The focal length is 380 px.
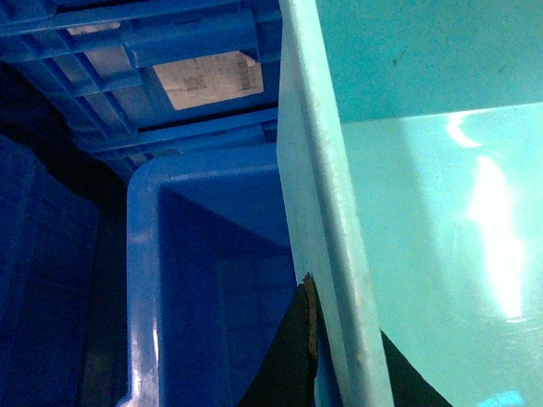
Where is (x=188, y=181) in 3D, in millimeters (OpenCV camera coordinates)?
(-44, -11, 199)

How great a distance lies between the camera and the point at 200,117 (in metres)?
0.42

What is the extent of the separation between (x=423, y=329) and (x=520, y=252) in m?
0.05

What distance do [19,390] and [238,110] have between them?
0.36 metres

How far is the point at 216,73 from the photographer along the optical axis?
0.36m

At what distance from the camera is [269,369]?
2.74 inches

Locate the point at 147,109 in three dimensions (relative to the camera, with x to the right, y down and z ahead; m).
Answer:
(-0.127, -0.096, 0.392)

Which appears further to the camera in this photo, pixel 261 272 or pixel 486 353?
pixel 261 272

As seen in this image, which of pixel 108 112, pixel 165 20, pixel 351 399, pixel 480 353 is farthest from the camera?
pixel 108 112

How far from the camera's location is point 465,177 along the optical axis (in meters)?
0.16

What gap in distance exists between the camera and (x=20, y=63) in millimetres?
311

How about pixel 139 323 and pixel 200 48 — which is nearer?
pixel 139 323

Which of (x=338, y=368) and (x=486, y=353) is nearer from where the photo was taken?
(x=338, y=368)

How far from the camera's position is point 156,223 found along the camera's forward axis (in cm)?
19.0

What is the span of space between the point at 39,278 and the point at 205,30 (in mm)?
326

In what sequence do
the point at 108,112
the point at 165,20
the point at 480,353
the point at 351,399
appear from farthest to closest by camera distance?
the point at 108,112, the point at 165,20, the point at 480,353, the point at 351,399

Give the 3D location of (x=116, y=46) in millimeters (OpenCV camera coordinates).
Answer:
(-124, -126, 309)

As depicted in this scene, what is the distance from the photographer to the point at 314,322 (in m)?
0.08

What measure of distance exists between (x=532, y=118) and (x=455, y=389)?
124 millimetres

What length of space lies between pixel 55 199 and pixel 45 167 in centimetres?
4.1

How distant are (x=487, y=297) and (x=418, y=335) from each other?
3.2 cm

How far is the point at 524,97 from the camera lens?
163 millimetres

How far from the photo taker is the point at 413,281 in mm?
149
